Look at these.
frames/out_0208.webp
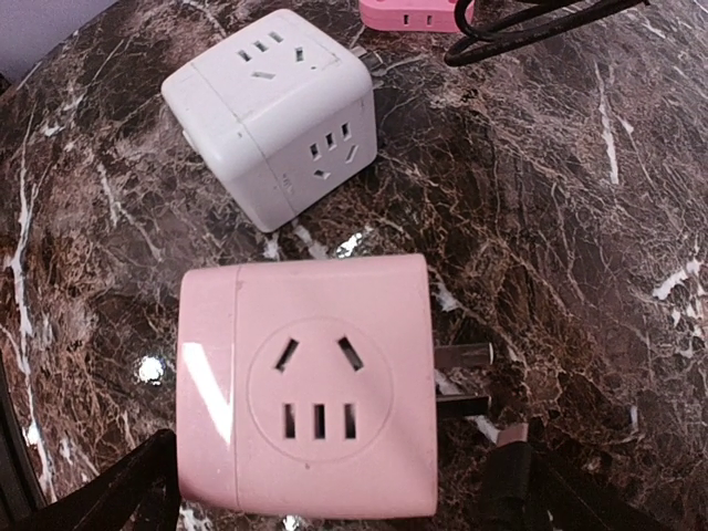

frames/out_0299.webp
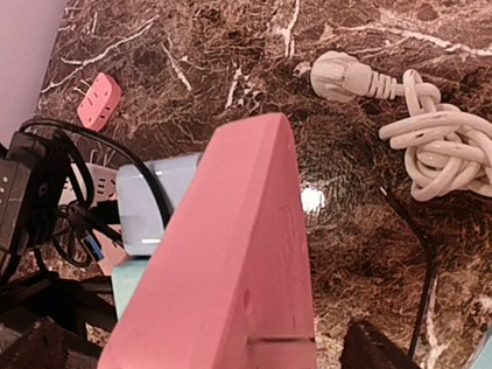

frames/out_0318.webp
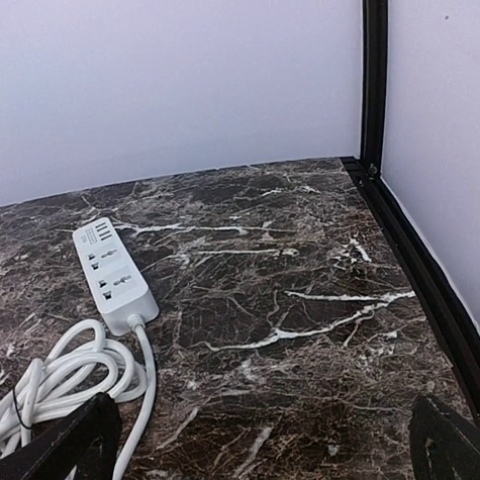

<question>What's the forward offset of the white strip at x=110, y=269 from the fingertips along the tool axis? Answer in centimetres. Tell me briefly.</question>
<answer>Roughly 20.2 cm ahead of the tips.</answer>
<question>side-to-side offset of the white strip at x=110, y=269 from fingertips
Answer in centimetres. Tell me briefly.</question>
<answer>Maybe 14.7 cm to the left.</answer>
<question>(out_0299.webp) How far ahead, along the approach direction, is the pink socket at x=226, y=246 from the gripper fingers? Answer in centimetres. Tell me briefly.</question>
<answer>2.2 cm forward.</answer>
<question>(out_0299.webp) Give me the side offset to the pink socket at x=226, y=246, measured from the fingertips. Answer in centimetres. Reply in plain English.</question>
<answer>Roughly 0.6 cm to the right for the pink socket at x=226, y=246.</answer>
